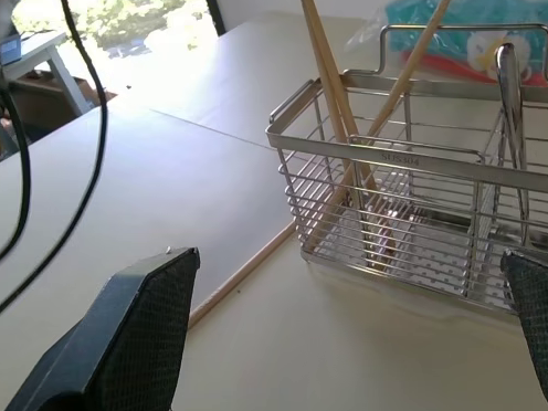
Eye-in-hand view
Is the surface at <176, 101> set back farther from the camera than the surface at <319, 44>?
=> yes
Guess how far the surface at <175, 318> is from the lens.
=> 83 millimeters
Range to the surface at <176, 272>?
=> 87 millimeters
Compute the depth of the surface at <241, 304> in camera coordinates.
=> 369 millimeters
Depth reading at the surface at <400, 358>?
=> 296 millimeters
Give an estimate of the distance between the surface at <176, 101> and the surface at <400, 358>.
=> 572 millimeters
